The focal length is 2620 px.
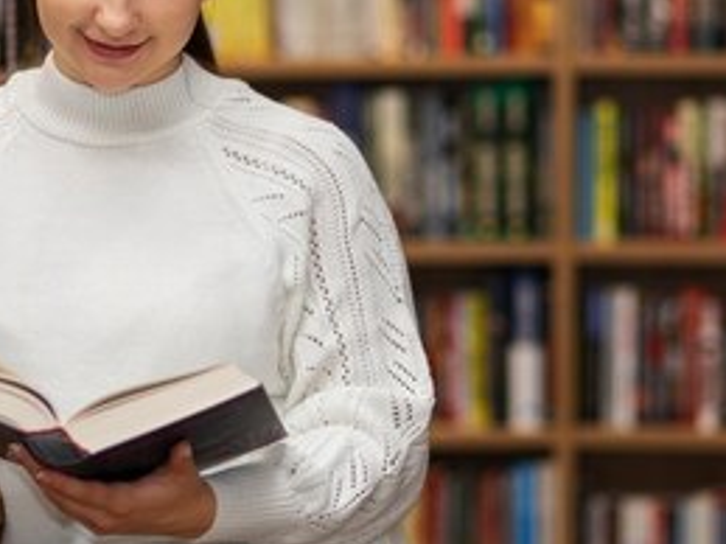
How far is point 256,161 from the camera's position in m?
1.98

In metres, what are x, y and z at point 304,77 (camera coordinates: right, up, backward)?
(-0.09, 0.31, -4.22)

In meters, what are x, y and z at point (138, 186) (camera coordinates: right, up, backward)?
(-0.17, 0.06, -1.95)

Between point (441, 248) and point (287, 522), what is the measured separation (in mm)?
2318

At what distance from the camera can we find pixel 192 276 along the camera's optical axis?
75.3 inches

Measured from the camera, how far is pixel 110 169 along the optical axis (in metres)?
1.96

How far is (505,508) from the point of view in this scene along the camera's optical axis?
13.9 ft

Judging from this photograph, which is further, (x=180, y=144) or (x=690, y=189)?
(x=690, y=189)

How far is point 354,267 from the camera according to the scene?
1.98 m

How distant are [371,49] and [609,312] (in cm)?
57

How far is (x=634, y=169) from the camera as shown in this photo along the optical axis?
4218 mm

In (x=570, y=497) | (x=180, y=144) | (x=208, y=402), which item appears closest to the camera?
(x=208, y=402)

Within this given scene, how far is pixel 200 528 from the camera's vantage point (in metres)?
1.85

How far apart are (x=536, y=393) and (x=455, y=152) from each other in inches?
16.1

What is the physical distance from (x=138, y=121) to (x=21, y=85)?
11 cm

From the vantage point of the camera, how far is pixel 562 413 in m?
4.20

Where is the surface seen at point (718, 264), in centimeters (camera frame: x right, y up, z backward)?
(59, 1, -434)

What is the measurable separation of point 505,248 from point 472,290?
16 centimetres

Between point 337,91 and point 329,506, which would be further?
point 337,91

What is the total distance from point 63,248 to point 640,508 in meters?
2.42

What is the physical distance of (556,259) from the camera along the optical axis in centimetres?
419

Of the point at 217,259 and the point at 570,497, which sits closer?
the point at 217,259

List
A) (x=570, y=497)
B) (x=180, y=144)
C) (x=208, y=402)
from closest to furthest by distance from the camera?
1. (x=208, y=402)
2. (x=180, y=144)
3. (x=570, y=497)
